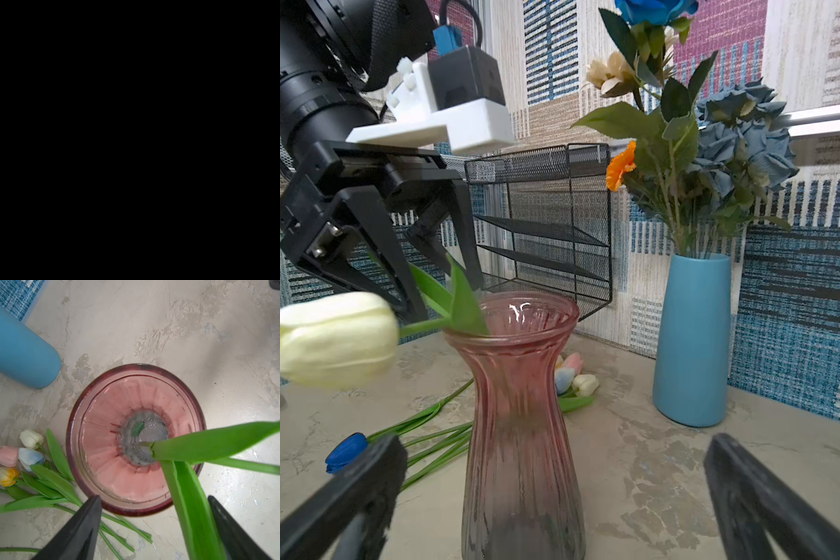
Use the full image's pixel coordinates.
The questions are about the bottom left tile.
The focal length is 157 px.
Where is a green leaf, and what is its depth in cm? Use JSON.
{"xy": [193, 522], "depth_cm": 7.7}
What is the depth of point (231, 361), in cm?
33.5
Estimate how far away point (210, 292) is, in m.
0.365
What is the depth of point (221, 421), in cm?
31.7
